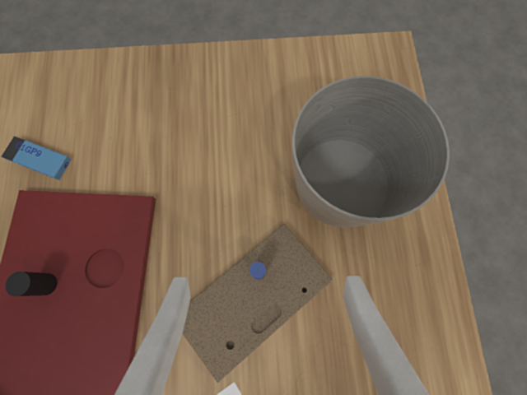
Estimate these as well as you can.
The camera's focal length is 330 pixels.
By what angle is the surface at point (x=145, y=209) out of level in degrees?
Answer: roughly 0°
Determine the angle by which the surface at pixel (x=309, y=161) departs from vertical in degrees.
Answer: roughly 89°
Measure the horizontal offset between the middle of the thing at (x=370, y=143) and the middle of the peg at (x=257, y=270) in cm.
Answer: roughly 11.8 cm
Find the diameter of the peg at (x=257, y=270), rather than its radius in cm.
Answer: roughly 1.2 cm
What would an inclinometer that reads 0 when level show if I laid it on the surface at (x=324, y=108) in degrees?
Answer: roughly 83°
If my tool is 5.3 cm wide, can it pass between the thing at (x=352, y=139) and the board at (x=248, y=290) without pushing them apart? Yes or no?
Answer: no
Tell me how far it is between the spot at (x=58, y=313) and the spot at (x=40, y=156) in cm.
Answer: roughly 14.8 cm
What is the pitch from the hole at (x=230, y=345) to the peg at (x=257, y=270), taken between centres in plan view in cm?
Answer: roughly 6.3 cm
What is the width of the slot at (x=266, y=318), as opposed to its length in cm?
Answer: roughly 1.2 cm
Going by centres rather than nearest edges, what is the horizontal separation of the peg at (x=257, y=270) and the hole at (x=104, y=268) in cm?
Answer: roughly 13.5 cm
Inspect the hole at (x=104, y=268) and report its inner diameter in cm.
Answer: roughly 3.4 cm
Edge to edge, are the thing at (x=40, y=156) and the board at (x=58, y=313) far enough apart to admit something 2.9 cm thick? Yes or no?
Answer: no
